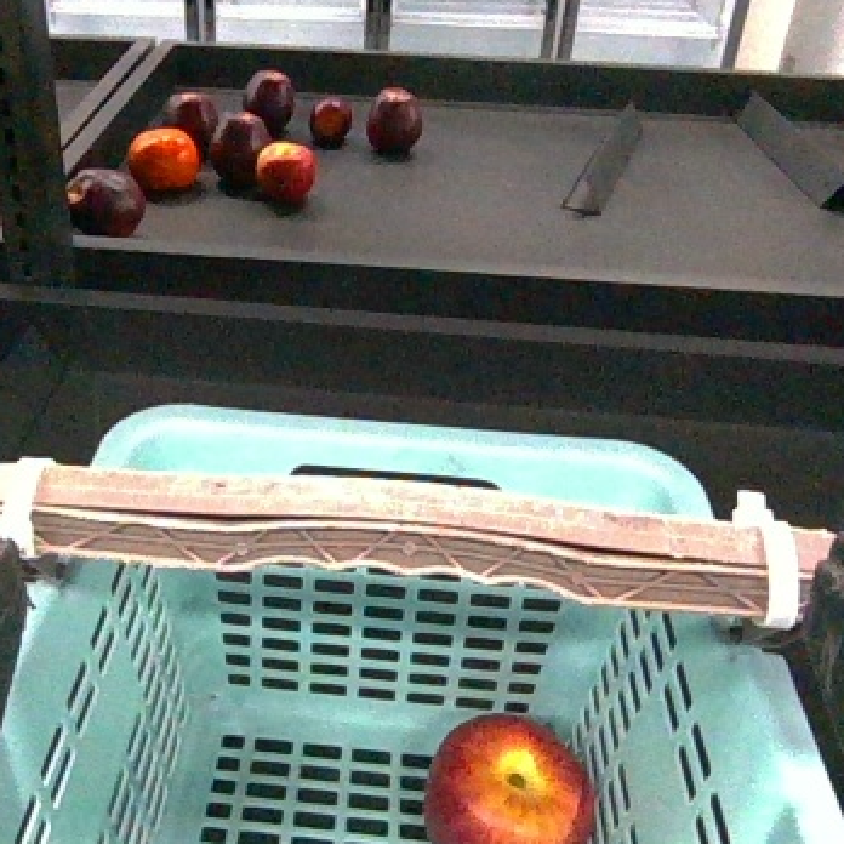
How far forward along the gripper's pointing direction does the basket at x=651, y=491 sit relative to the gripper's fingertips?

about 278 millimeters

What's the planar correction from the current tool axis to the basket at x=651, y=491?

144 millimeters to the right; 209 millimeters down

